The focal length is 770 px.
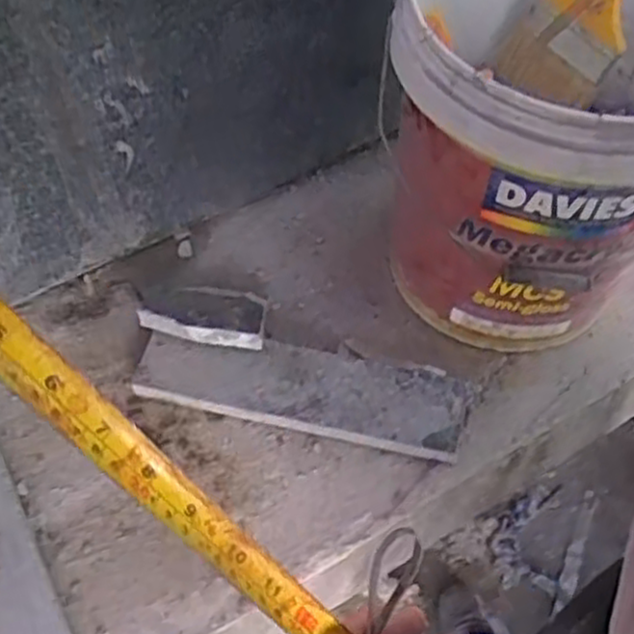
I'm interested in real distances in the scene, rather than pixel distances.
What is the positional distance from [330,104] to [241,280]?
229mm

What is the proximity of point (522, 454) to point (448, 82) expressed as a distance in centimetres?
38.6

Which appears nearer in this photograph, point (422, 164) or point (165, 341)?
point (422, 164)

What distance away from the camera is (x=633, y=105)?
2.658ft

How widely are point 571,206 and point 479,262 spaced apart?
0.352ft

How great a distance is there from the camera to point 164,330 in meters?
0.797

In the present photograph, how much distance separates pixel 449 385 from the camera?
0.777 metres

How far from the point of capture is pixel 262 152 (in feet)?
2.975

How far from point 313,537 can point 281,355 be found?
19.3cm

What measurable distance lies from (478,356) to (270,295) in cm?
23.8

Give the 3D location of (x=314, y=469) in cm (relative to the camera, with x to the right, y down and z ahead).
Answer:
(-0.2, 14.9, 74.2)

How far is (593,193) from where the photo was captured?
0.618 metres

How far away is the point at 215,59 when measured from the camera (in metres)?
0.762

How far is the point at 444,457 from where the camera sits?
2.429 ft

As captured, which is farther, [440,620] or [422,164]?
[440,620]

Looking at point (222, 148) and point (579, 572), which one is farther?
point (579, 572)

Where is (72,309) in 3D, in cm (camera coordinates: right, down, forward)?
(-27.0, -0.7, 85.4)

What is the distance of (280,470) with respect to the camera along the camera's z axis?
29.15 inches

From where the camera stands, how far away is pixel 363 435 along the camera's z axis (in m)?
0.750

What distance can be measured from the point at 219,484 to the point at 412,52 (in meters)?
0.414

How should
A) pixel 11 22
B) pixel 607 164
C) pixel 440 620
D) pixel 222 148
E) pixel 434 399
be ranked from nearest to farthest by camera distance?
1. pixel 607 164
2. pixel 11 22
3. pixel 434 399
4. pixel 222 148
5. pixel 440 620

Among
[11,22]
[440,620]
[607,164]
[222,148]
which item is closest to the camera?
[607,164]

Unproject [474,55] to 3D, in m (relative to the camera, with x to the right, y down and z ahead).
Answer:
(0.158, -0.261, 0.804)
